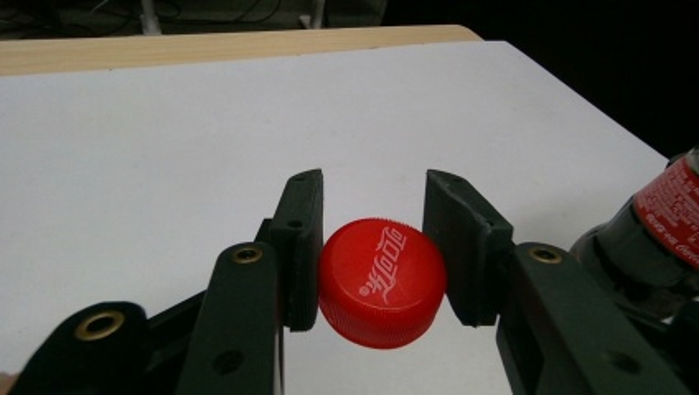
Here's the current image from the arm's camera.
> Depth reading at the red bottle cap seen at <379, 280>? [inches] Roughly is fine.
3 in
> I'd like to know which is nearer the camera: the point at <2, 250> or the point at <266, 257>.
the point at <266, 257>
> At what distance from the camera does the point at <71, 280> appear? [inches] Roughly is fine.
8 in
